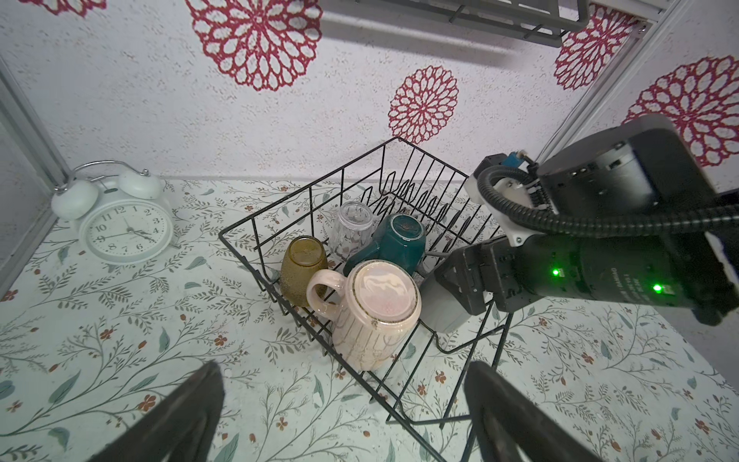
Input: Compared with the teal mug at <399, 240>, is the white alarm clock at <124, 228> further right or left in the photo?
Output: left
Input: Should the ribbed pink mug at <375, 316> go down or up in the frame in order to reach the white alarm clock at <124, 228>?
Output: up
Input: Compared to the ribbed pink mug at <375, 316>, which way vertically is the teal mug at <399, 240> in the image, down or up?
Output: up
